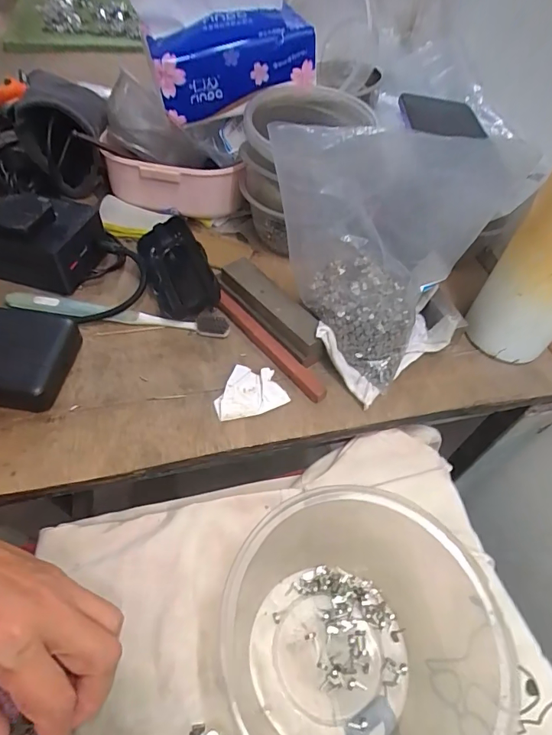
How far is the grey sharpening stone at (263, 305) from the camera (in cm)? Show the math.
Edge pixels: (227, 264), (322, 354)
Physical span: about 11.0 cm
Span in pixels = sqrt((322 - 227)^2 + (354 - 264)^2) = 131 px
Focal length: about 450 px
Distance from the camera = focal length * physical span / span in pixels = 450 * 11.0 / 131 = 37.8 cm
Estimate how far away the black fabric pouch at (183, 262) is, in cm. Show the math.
Edge pixels: (158, 223), (197, 316)
Physical span: about 8.9 cm
Span in pixels = sqrt((197 - 158)^2 + (316 - 223)^2) = 101 px
Distance from the camera = focal length * physical span / span in pixels = 450 * 8.9 / 101 = 39.7 cm
